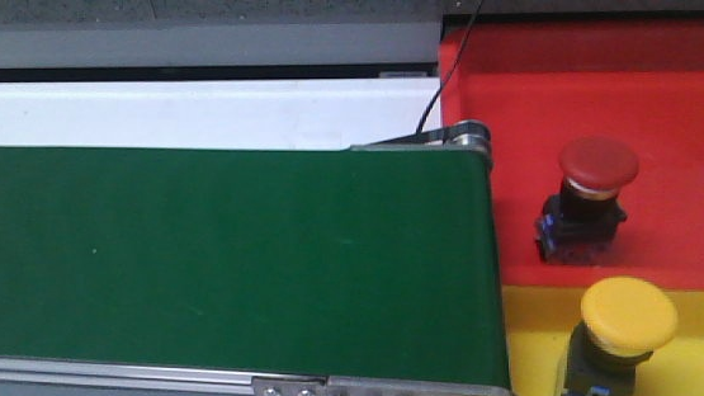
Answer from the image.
| the red button located at [599, 164] camera depth | 323 mm. |
| object width the yellow button located at [631, 317] | 37 mm. |
